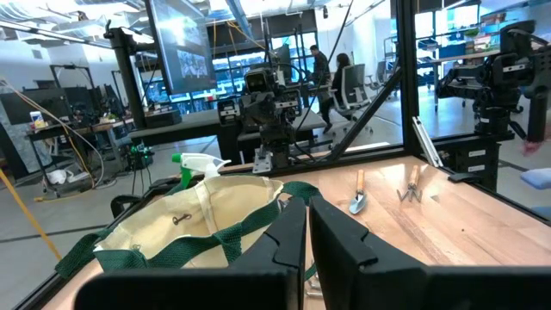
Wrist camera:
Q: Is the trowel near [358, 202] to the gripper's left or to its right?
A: right
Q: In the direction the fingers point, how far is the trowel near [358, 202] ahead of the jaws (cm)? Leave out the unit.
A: 36.8
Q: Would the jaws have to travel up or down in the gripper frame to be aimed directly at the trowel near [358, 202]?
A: down
